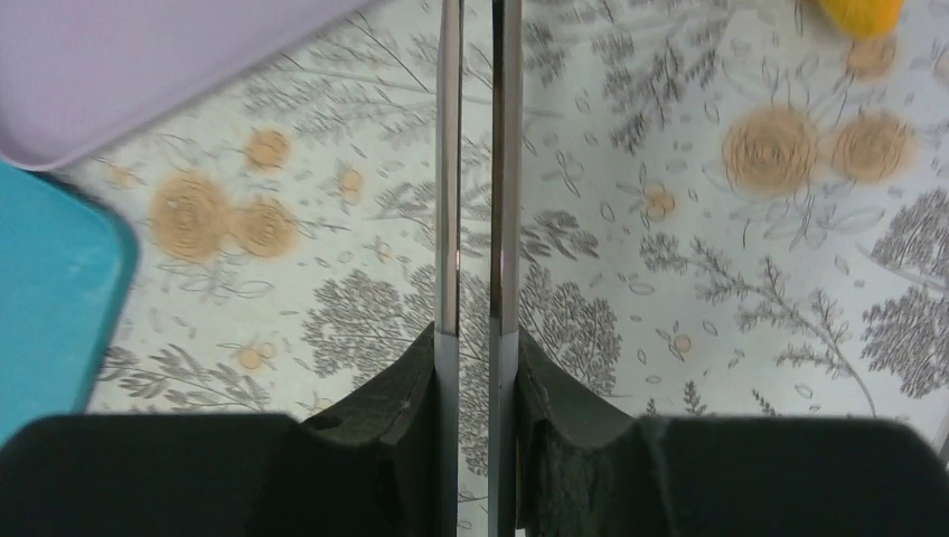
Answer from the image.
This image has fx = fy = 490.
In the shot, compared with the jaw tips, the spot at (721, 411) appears lower.
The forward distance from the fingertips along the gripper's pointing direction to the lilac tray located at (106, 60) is 6.0 in.
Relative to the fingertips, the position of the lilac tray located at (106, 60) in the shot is higher.
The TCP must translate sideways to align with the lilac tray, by 7.3 in to the left.
